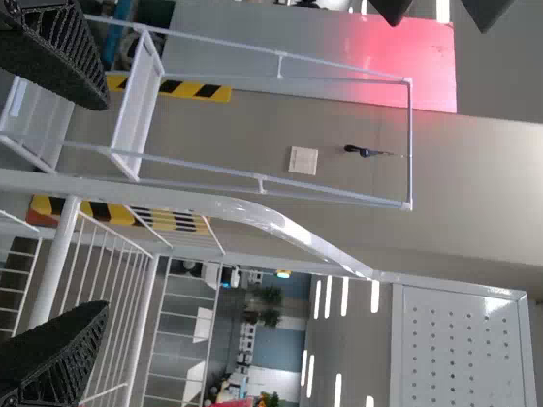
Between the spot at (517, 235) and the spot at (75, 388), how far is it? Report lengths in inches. 72 in or so.
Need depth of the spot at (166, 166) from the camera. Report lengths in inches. The camera is 65 in from the spot at (166, 166).
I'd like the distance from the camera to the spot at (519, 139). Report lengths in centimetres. Around 175 cm.
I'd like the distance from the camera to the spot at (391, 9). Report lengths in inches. It's roughly 57 in from the lens.
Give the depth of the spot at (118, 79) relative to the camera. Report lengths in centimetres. 180 cm or so.
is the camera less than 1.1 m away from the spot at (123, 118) no
